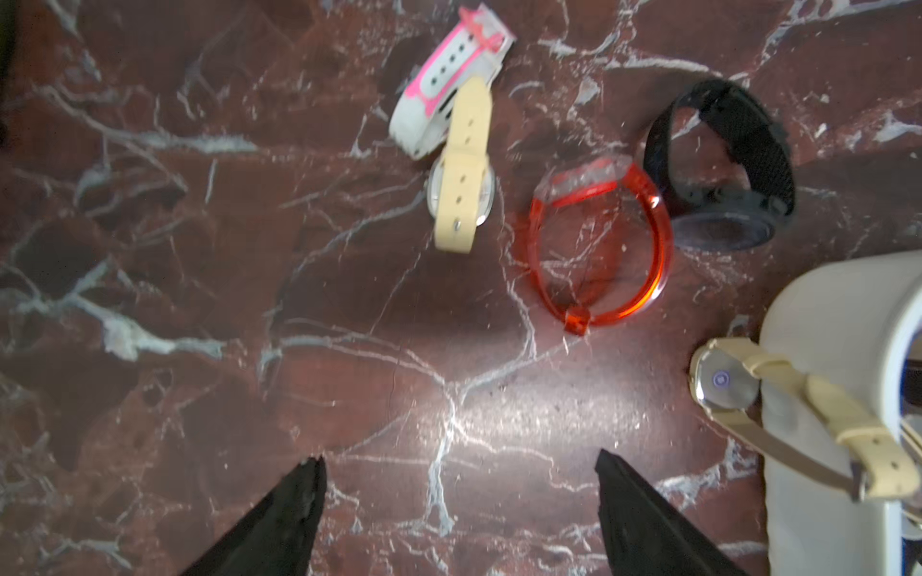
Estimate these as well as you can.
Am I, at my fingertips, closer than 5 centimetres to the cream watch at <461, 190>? no
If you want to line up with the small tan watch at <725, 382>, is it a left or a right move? right
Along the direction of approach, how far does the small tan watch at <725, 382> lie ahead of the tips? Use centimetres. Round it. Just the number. 7
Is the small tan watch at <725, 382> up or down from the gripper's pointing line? down
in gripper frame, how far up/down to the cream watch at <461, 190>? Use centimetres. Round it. 7 up
